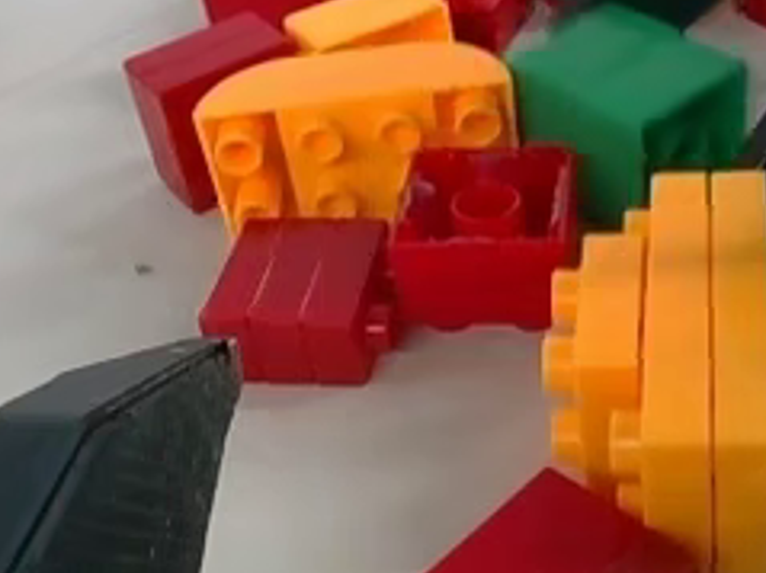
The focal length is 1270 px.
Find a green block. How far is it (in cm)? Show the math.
Location: (645, 100)
Edges: (558, 142), (721, 54)
Apparent span = √((721 − 558)² + (142 − 54)²) = 185 px
True span ≈ 3.7 cm
Distance = focal length × true span ÷ apparent span = 1270 × 3.7 ÷ 185 = 25.4 cm
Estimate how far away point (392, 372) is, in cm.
24.9
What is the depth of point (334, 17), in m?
0.292
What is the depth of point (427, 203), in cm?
25.3
